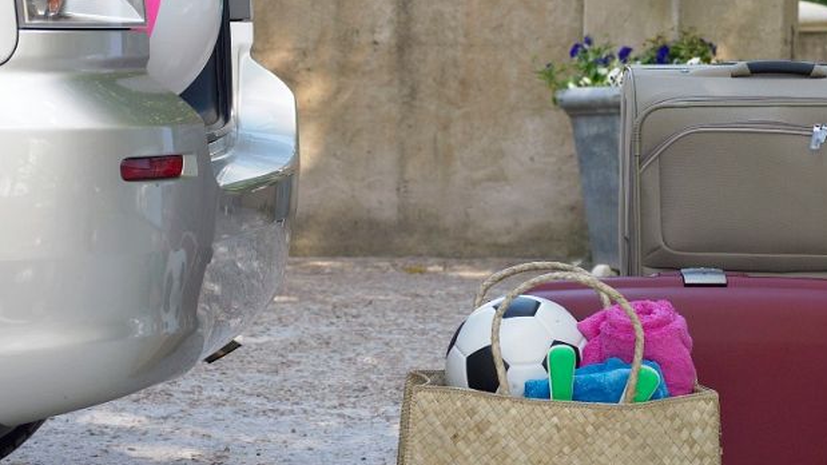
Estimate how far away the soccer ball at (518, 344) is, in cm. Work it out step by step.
Endpoints: (446, 346), (581, 346)
Actual span ≈ 22.1 cm
Span in the image = 581 - 446 = 135 px
Focal length ≈ 2040 px
Distance from the camera = focal length · actual span / span in the image = 2040 · 22.1 / 135 = 334.0 cm
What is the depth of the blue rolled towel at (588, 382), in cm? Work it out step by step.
Endpoints: (524, 382), (665, 382)
Actual span ≈ 22.8 cm
Span in the image = 665 - 524 = 141 px
Distance from the camera = focal length · actual span / span in the image = 2040 · 22.8 / 141 = 329.9 cm
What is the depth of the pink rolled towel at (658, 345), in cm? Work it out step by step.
Endpoints: (581, 347), (692, 347)
Actual span ≈ 18.3 cm
Span in the image = 692 - 581 = 111 px
Distance from the camera = focal length · actual span / span in the image = 2040 · 18.3 / 111 = 336.3 cm
